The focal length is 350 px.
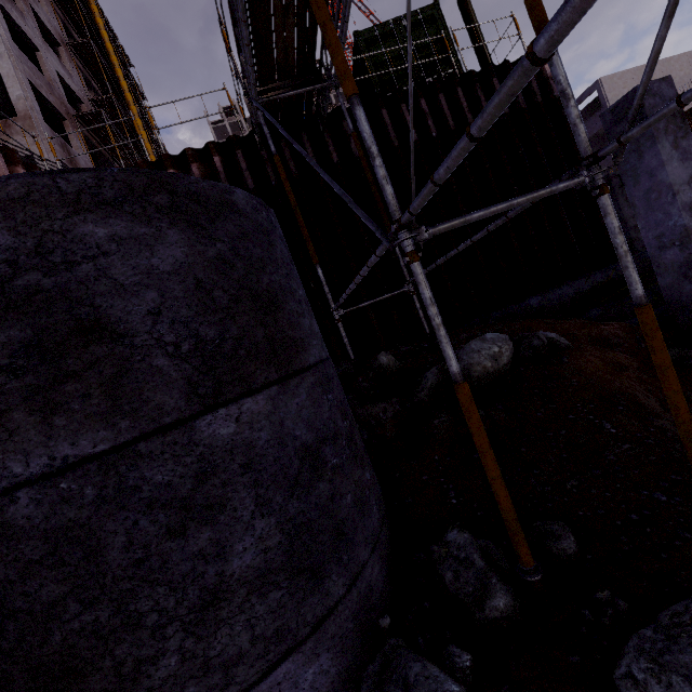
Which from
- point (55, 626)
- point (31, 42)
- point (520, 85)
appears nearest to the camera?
point (520, 85)

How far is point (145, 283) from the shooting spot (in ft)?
6.52

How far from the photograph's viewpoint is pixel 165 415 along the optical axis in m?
1.92

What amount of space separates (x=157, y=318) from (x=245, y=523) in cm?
130

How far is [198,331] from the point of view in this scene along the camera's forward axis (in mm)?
2100

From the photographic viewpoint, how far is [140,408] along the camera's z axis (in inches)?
74.0

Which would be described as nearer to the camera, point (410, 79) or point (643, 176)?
point (410, 79)

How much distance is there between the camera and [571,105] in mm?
2430

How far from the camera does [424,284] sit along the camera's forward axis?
223cm

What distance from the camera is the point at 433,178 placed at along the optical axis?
1645mm

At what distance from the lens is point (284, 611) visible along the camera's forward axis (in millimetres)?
2062

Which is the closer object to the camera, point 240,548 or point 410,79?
point 240,548

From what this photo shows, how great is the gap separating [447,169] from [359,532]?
8.09 ft

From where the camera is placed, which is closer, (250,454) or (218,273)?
(250,454)

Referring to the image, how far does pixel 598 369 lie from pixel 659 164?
2.98 metres

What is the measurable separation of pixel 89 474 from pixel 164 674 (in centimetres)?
111

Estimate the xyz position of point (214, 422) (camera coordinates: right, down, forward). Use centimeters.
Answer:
(-78, 45, 205)

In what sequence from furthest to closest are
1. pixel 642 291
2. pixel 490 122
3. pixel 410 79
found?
pixel 410 79
pixel 642 291
pixel 490 122

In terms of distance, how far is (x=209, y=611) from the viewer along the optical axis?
188 centimetres

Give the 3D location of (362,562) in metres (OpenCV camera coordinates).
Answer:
(0.12, 1.60, 2.55)

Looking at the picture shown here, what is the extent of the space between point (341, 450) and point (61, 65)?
3143 centimetres

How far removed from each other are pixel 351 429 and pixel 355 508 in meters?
0.68

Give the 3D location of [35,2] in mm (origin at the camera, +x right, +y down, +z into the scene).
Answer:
(-18937, -20913, 21078)
